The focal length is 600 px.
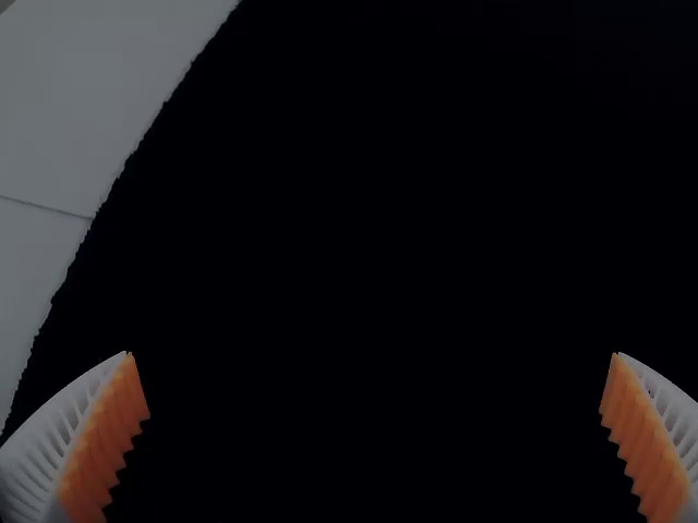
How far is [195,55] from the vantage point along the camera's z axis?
31.2 cm

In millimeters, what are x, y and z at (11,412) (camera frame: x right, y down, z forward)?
(-133, 50, 170)

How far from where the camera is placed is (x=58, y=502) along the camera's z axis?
0.262 ft

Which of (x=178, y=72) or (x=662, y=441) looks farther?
(x=178, y=72)

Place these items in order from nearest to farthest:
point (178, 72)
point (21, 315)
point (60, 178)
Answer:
point (21, 315) < point (60, 178) < point (178, 72)

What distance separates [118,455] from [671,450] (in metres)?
0.103

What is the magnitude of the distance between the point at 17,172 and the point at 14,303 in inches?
3.07

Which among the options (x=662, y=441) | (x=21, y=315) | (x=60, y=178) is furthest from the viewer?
(x=60, y=178)

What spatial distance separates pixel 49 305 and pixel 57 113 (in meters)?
0.123

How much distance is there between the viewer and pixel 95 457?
0.316 feet

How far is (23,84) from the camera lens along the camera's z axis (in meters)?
0.279

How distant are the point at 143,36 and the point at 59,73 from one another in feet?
0.195

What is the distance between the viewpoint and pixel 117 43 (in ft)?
1.019

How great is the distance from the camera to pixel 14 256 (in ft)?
0.719

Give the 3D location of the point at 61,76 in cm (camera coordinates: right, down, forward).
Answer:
(-18.7, -11.5, 28.6)

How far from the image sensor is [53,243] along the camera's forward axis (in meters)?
0.227

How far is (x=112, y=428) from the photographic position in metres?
0.106

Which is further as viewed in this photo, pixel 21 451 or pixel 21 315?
pixel 21 315

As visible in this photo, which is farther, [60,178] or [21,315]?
[60,178]

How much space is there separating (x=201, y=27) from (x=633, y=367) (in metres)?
0.324

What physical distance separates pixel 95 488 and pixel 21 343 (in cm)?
13.7

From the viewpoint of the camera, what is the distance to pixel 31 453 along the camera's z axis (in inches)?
3.33

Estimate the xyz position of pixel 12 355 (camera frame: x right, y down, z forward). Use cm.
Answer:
(-14.6, 3.3, 19.3)
